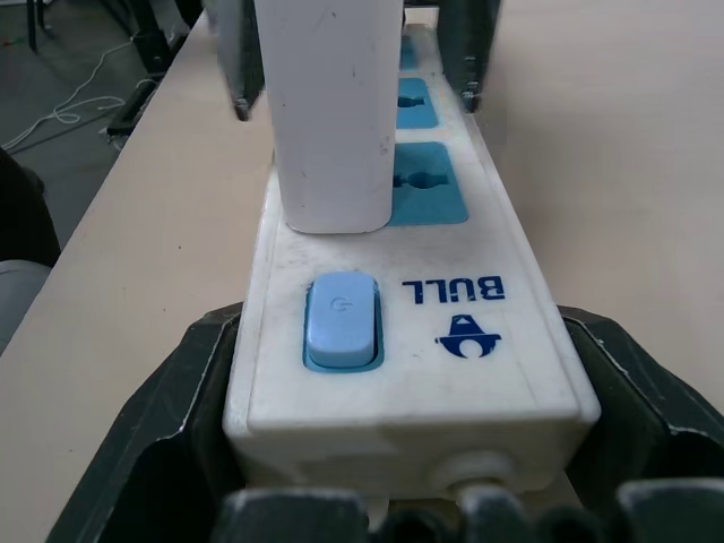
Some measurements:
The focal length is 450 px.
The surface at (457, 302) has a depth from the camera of 0.076 m.
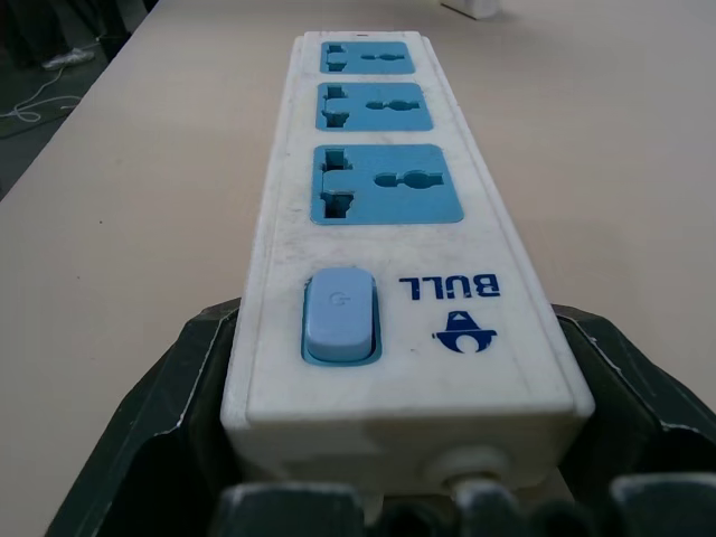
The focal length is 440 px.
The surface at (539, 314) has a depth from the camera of 0.071 m.
